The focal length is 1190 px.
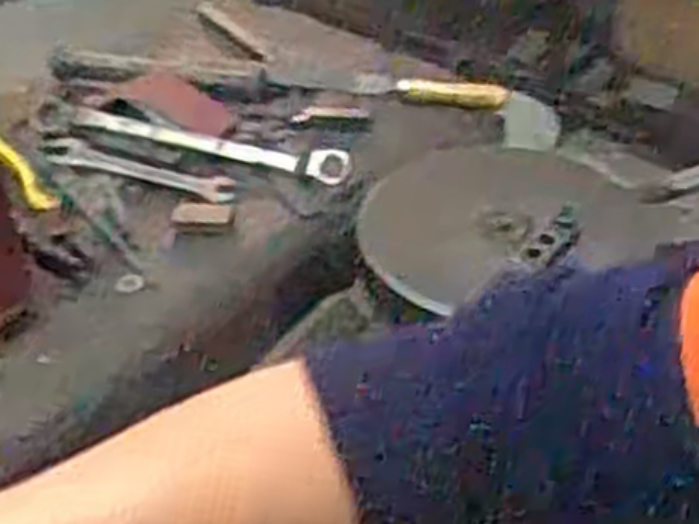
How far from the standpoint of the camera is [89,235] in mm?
831

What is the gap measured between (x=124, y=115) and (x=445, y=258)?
32.1 centimetres

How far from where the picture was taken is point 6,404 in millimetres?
746

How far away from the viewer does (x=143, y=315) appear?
0.795 metres

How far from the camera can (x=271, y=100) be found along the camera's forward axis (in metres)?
0.955

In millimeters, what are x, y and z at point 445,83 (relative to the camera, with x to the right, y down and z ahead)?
(76, -140, 940)

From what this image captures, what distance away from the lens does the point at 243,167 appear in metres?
0.885

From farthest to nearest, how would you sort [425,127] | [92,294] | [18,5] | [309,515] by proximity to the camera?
[18,5] → [425,127] → [92,294] → [309,515]

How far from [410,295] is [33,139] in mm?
364

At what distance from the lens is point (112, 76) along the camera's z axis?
3.168 ft

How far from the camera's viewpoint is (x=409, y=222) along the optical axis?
0.763 meters

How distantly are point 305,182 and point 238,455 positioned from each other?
0.512m

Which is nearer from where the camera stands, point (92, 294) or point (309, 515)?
point (309, 515)

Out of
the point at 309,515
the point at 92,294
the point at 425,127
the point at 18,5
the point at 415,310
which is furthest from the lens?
the point at 18,5

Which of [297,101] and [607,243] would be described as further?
[297,101]

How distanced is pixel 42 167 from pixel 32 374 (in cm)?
19.2

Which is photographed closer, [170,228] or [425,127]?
[170,228]

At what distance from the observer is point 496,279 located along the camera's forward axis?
726 mm

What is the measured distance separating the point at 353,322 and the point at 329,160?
19.0 centimetres

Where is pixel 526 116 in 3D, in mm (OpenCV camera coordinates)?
(139, -114, 932)

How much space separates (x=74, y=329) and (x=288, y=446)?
0.432m

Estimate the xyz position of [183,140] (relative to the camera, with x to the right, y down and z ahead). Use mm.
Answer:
(-124, -90, 916)

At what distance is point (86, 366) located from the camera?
77.3 centimetres
